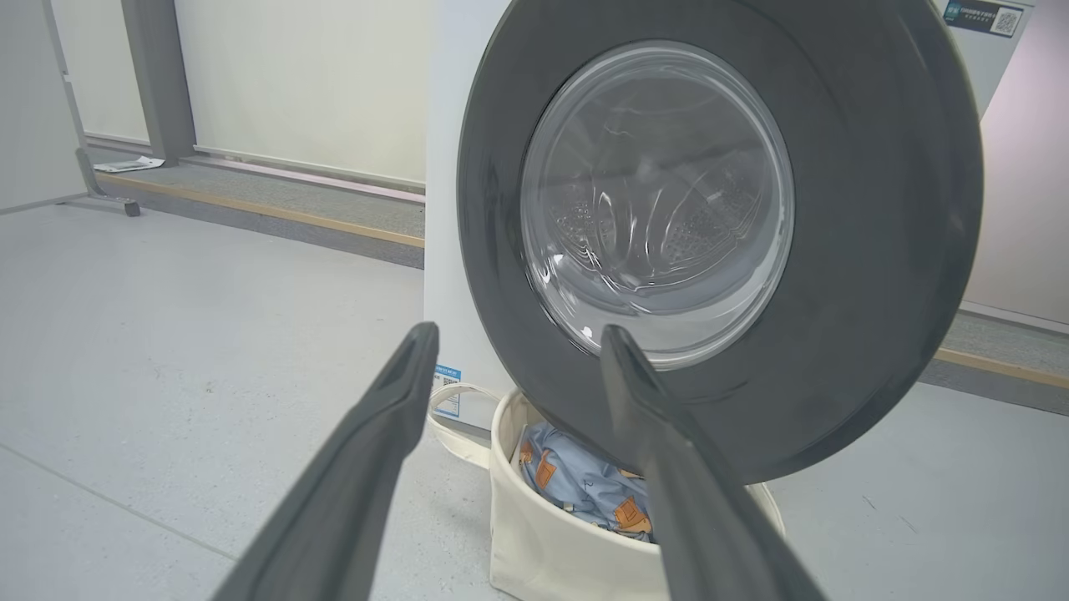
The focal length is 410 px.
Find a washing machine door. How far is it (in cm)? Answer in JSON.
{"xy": [877, 250], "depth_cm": 24.1}
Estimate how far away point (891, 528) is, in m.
0.688
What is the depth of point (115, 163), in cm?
154.4
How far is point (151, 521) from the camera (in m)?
0.569
